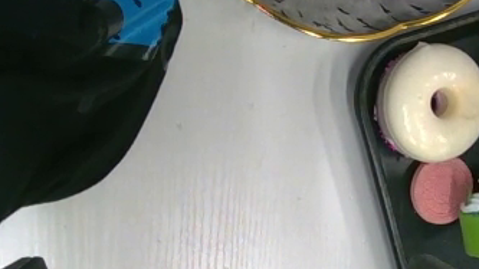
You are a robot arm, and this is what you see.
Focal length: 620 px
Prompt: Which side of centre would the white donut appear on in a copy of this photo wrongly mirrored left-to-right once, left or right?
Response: Left.

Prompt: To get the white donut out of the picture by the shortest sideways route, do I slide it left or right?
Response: Right.

